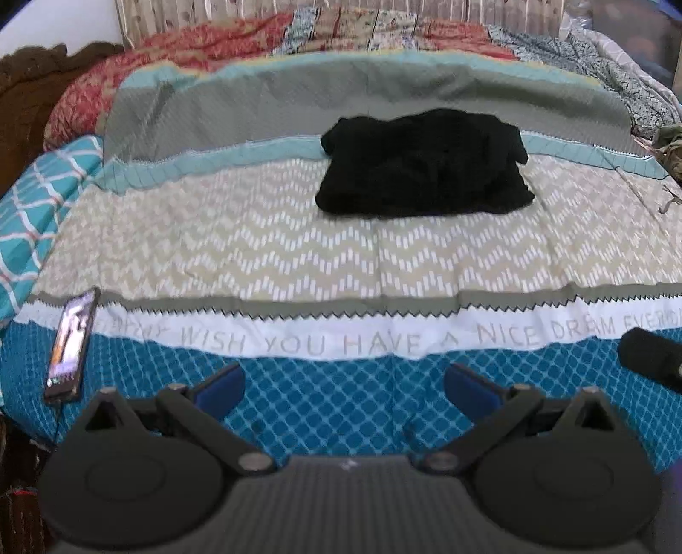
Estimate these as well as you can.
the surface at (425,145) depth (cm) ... 36.2
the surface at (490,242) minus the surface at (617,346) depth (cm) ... 9.6
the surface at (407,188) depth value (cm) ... 31.9
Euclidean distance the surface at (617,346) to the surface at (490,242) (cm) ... 17.1
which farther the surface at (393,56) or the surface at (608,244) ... surface at (393,56)
